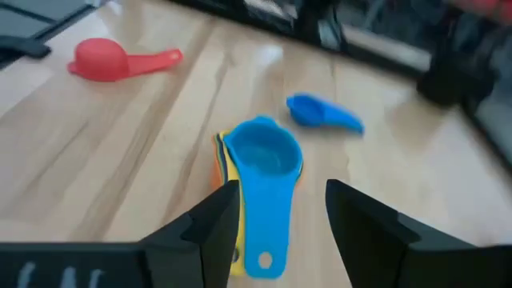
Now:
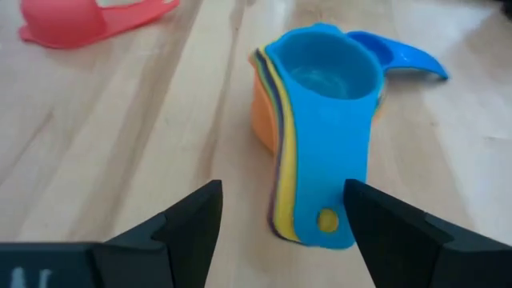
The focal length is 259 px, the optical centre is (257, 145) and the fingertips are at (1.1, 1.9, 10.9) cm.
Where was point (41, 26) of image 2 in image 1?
[85, 64]
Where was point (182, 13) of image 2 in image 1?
[183, 66]
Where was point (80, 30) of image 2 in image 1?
[111, 70]
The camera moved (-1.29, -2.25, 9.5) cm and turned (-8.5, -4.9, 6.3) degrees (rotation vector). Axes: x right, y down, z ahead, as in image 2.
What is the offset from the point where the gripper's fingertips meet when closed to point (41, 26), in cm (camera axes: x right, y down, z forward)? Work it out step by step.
In image 1: (85, 64)
Lens distortion: small
Without the rotation = (85, 64) rotated by (8.5, 4.9, -6.3) degrees = (98, 44)
Disparity in x = 98 - 41 = 57 px
Pixels from centre = 98 - 257 = -159 px
Depth = (focal length · move right - pixels from centre · move ahead) / disparity = (259 · (-1.29) - (-159) · 9.5) / 57 = (-334.11 - (-1510.5)) / 57 = 1176.39 / 57 = 20.6 cm
Right of the camera ≈ -17.4 cm
Down from the camera ≈ -9.6 cm
Offset = (right, down, depth) - fingertips = (-17.4, -9.6, 20.6) - (1.1, 1.9, 10.9) = (-18.5, -11.5, 9.7) cm
Would the fingertips close on that exact spot? no
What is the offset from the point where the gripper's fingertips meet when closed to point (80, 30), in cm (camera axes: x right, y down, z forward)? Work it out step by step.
In image 1: (111, 70)
Lens distortion: small
Without the rotation = (111, 70) rotated by (8.5, 4.9, -6.3) degrees = (123, 47)
Disparity in x = 123 - 80 = 43 px
Pixels from centre = 123 - 257 = -134 px
Depth = (focal length · move right - pixels from centre · move ahead) / disparity = (259 · (-1.29) - (-134) · 9.5) / 43 = (-334.11 - (-1273)) / 43 = 938.89 / 43 = 21.8 cm
Right of the camera ≈ -15.1 cm
Down from the camera ≈ -9.8 cm
Offset = (right, down, depth) - fingertips = (-15.1, -9.8, 21.8) - (1.1, 1.9, 10.9) = (-16.2, -11.7, 10.9) cm
Would the fingertips close on that exact spot? no
